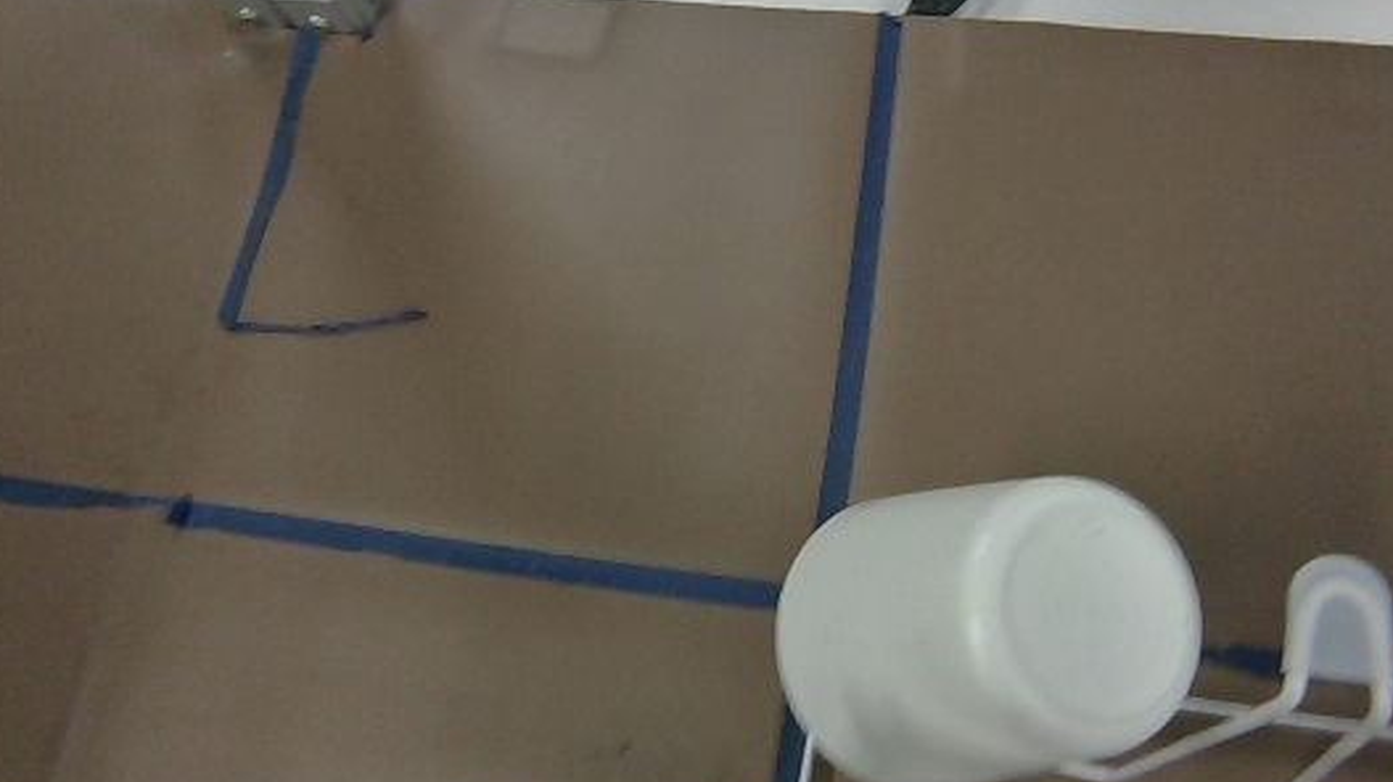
To grasp the cup at (992, 630), the gripper must open about 62 millimeters.
The span of the cup at (992, 630) along its longest direction is 100 millimeters.
